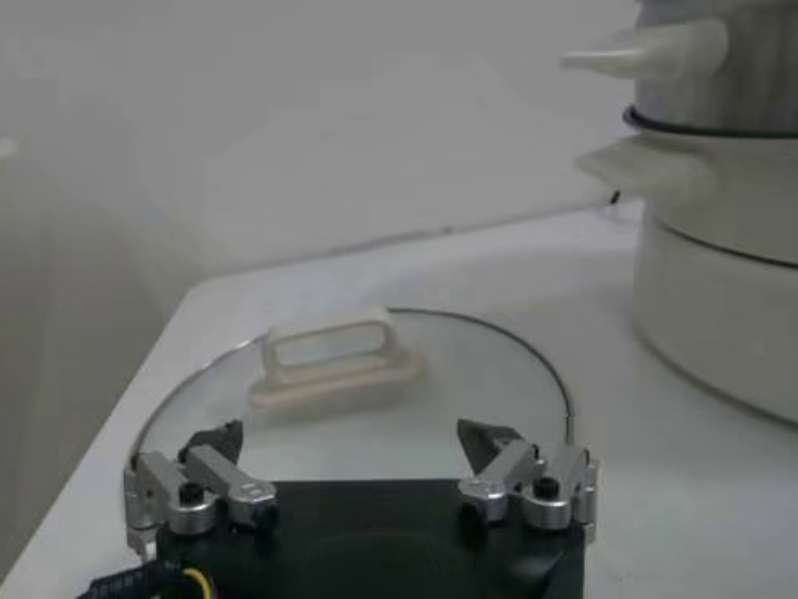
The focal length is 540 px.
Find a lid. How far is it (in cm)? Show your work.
Position in the image: (349, 389)
Endpoints: (166, 398), (566, 391)
Size in the image = √((566 − 166)² + (398 − 391)²) = 400 px
Physical size ≈ 28.6 cm
Depth = focal length × physical size ÷ size in the image = 540 × 28.6 ÷ 400 = 38.6 cm
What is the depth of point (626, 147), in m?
0.305
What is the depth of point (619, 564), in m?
0.224
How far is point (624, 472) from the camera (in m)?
0.264
